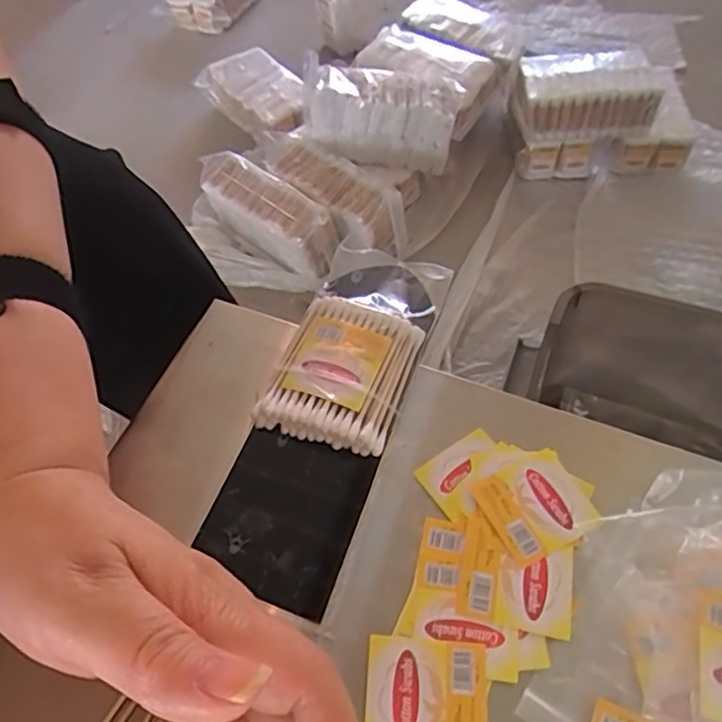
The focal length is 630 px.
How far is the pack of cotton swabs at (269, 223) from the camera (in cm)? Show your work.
Endpoints: (201, 170), (332, 256)
True span ≈ 23.0 cm
Span in pixels = √((332 − 201)² + (256 − 170)²) = 157 px
Depth = focal length × true span / span in pixels = 630 × 23.0 / 157 = 92.3 cm
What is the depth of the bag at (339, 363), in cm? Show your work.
Endpoints: (380, 251), (302, 440)
True span ≈ 10.1 cm
Span in pixels = √((380 − 302)² + (440 − 251)²) = 204 px
Depth = focal length × true span / span in pixels = 630 × 10.1 / 204 = 31.2 cm
